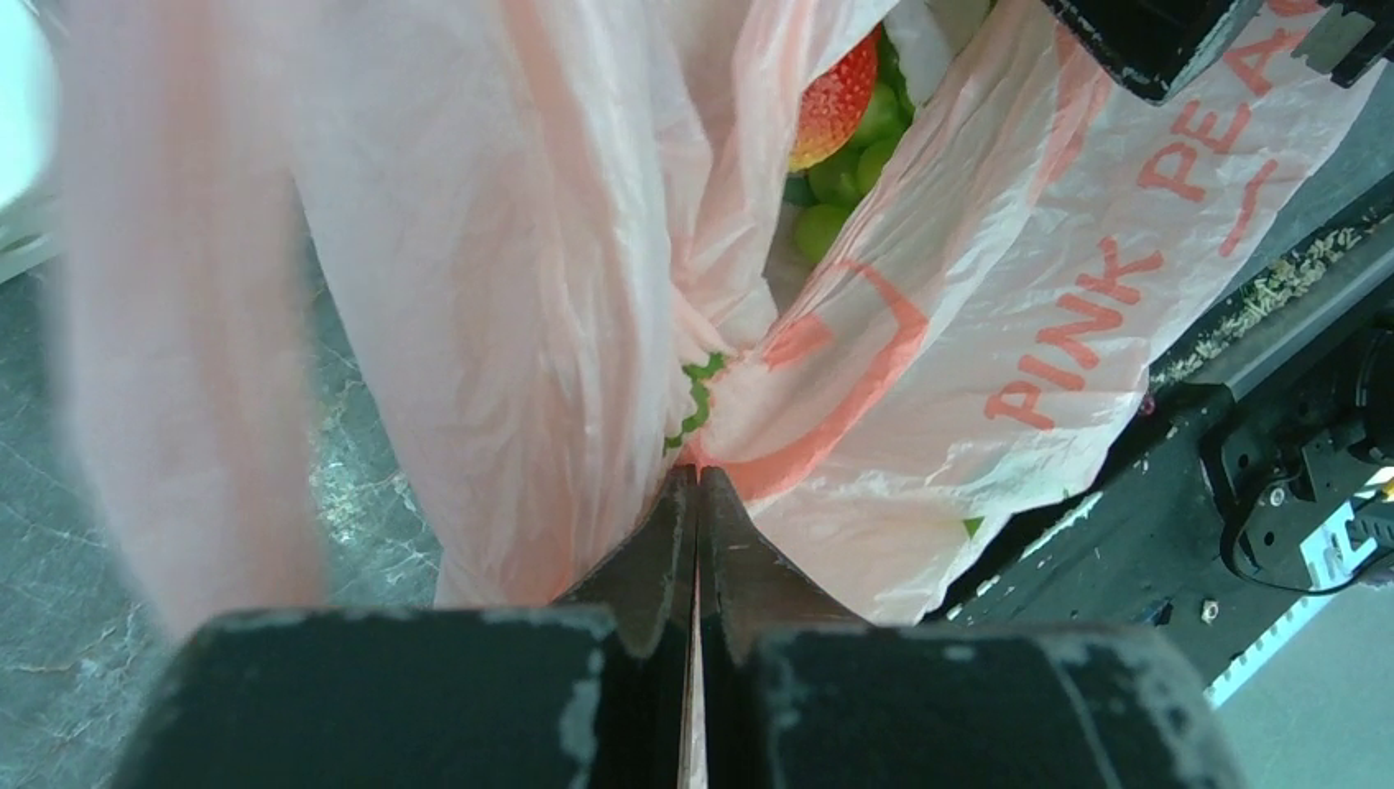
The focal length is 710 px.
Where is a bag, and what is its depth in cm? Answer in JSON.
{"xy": [530, 147], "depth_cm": 14.0}
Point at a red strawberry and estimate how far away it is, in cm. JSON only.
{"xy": [834, 102], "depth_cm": 17.2}
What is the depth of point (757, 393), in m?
0.17
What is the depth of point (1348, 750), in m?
0.35
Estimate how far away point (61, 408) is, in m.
0.16
